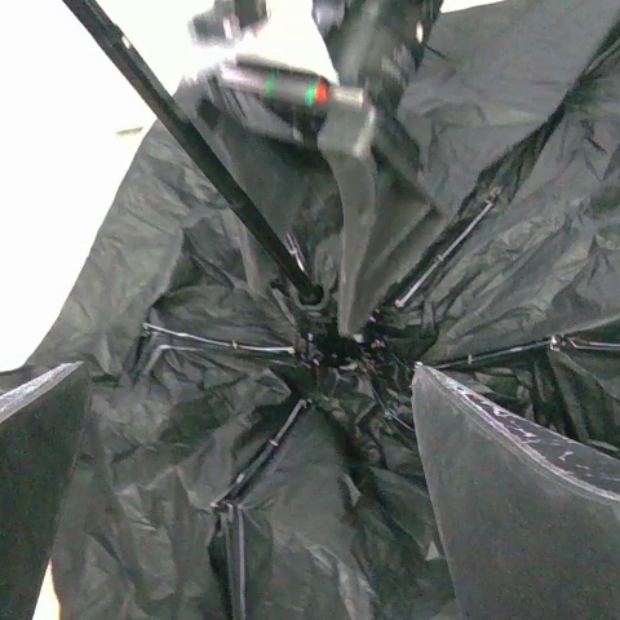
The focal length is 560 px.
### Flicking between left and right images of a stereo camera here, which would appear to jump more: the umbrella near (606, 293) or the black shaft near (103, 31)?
The black shaft.

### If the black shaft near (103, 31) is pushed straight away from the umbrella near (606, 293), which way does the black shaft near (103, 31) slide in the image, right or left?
Left.

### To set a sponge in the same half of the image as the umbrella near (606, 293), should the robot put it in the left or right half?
Right.

